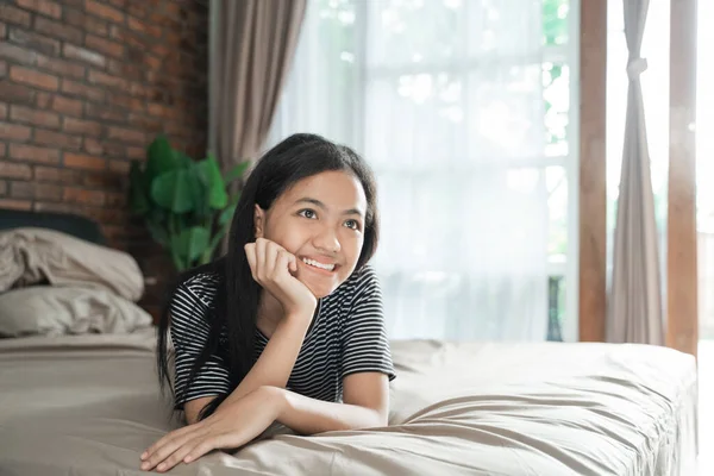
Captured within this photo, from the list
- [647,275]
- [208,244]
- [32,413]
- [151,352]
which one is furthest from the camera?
[208,244]

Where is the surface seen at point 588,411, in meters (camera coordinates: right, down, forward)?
(0.39, 0.29, 1.22)

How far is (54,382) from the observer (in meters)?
1.58

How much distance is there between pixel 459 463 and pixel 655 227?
2.42 m

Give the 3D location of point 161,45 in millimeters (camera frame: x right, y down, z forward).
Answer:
(-1063, -1043, 3910)

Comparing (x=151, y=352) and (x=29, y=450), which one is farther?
(x=151, y=352)

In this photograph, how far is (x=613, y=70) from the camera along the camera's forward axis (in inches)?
128

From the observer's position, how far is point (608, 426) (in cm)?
113

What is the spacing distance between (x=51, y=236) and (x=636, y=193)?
2334mm

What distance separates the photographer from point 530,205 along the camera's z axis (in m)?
3.29

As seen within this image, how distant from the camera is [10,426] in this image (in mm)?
1141

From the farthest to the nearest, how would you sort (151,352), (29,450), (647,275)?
(647,275)
(151,352)
(29,450)

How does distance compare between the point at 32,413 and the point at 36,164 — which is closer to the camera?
the point at 32,413

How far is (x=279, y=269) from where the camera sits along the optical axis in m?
1.15

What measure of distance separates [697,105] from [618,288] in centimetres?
85

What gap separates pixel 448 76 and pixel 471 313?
1.15m

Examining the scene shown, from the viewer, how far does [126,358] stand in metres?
2.02

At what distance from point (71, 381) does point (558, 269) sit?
90.7 inches

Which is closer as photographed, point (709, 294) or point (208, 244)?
point (709, 294)

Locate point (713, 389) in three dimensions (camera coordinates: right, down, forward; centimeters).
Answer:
(153, 65, 309)

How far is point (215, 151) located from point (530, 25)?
5.97 feet

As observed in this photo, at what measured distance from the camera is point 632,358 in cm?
181

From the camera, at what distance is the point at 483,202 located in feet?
11.1
